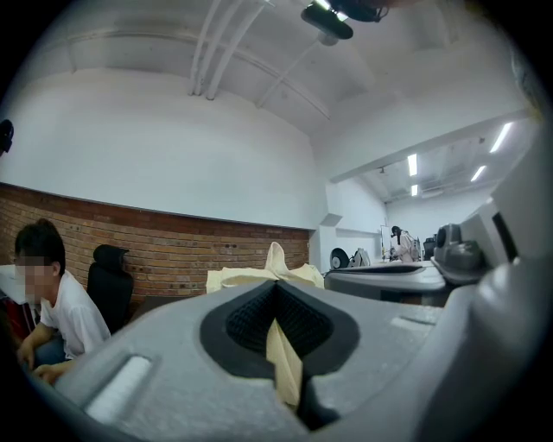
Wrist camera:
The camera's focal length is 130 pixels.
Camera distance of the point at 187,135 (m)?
Looks like 0.938 m.
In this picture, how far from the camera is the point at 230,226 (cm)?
Maybe 121.9 cm.
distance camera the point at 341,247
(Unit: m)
The camera is 2.348 m from the point at 341,247.
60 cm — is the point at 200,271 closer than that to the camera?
No
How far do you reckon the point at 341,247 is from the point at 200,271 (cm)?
Roughly 234.9 cm.
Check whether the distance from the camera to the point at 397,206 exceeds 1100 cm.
No
